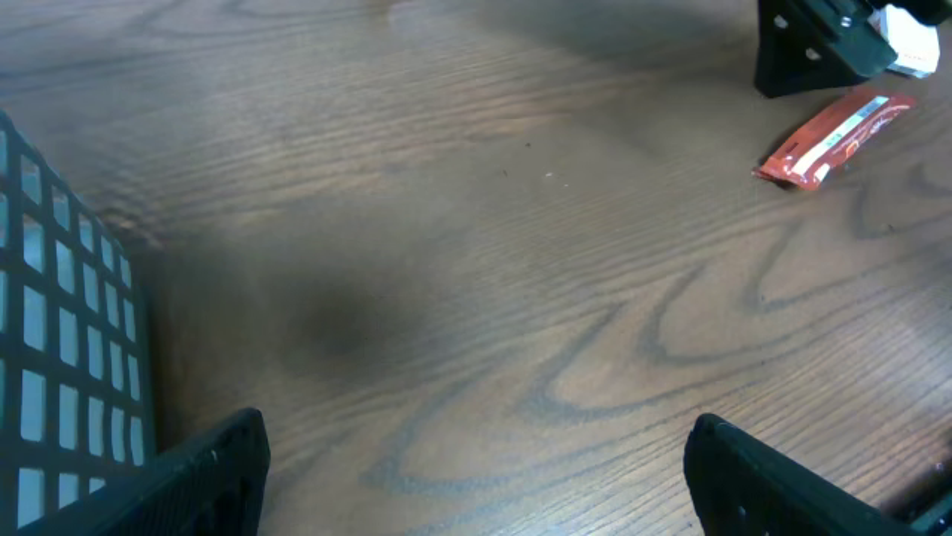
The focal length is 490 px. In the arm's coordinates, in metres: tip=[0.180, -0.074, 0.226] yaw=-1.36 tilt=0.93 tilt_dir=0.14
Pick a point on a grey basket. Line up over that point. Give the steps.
Grey basket: pixel (78, 422)
Going straight down, the gripper lands at: (444, 489)
Offset right in the picture ≈ -0.159 m
Offset up in the picture ≈ 0.020 m
Picture right, in the arm's axes = (cos(yaw), sin(yaw)) = (cos(-1.36), sin(-1.36)) = (0.209, -0.978)
Picture up, in the arm's axes = (-sin(yaw), cos(yaw)) = (0.978, 0.209)
Move = offset right * picture right + offset up * picture up = -0.159 * (0.209, -0.978) + 0.020 * (0.978, 0.209) = (-0.014, 0.160) m
Target = tip + move = (0.180, -0.074) + (-0.014, 0.160) = (0.166, 0.086) m
Distance to move = sqrt((-0.014)^2 + 0.160^2) = 0.161 m
Lined up to begin with (within 0.02 m)? 0.161 >= 0.02, so no
